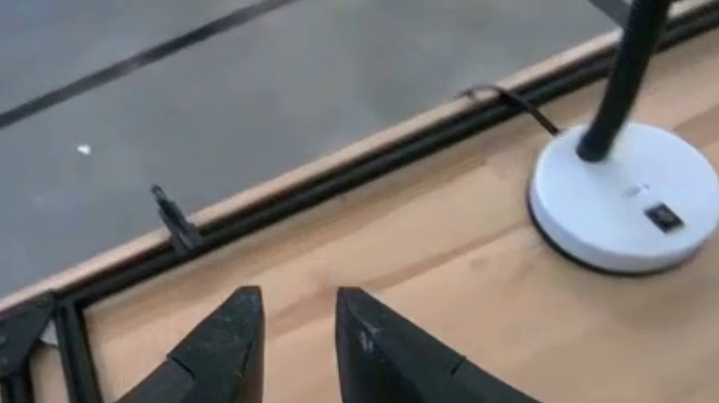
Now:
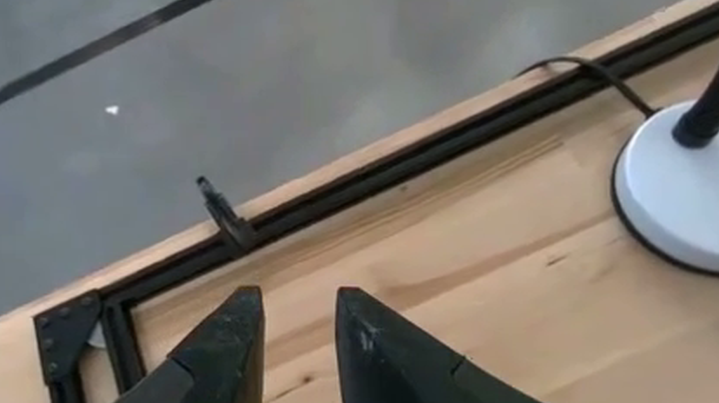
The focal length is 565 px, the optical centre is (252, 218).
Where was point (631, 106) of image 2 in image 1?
[543, 129]
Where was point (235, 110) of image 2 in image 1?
[204, 152]
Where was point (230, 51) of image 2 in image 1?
[201, 96]
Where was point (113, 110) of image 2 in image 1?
[84, 149]
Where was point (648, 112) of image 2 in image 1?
[555, 132]
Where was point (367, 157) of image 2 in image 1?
[310, 171]
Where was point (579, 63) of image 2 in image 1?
[498, 92]
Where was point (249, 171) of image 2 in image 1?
hidden
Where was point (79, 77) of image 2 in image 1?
[52, 117]
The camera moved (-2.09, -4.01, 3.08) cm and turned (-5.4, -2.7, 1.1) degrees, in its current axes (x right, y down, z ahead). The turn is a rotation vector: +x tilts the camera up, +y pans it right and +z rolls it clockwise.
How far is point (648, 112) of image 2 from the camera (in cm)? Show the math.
In image 1: (555, 132)
Lens distortion: small
With the camera's turn undone = (555, 132) rotated by (5.4, 2.7, -1.1) degrees = (594, 67)
Disparity in x = 594 − 648 = -54 px
Pixels from centre = 594 − 252 = 342 px
Depth = (focal length × move right − pixels from centre × move ahead) / disparity = (565 × (-2.09) − 342 × 3.08) / (-54) = (-1180.85 − 1053.36) / (-54) = -2234.21 / (-54) = 41.4 cm
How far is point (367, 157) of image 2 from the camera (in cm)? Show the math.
In image 1: (310, 171)
Lens distortion: small
With the camera's turn undone = (310, 171) rotated by (5.4, 2.7, -1.1) degrees = (337, 115)
Disparity in y = 115 − 157 = -42 px
Pixels from centre = 115 − 218 = -103 px
Depth = (focal length × move down − pixels from centre × move ahead) / disparity = (565 × (-4.01) − (-103) × 3.08) / (-42) = (-2265.65 − (-317.24)) / (-42) = -1948.41 / (-42) = 46.4 cm
